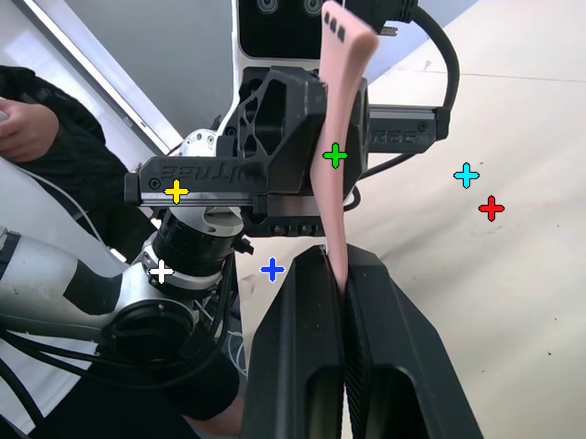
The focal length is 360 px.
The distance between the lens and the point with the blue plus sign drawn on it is 16.0 in.
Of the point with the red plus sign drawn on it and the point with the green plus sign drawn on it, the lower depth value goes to the point with the green plus sign drawn on it.
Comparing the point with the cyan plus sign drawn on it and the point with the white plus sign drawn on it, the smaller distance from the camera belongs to the point with the white plus sign drawn on it.
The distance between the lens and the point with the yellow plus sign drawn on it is 4.7 in.
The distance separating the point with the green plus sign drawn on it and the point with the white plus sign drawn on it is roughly 9.3 in.
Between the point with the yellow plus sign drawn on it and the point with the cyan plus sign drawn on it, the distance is 11.4 in.
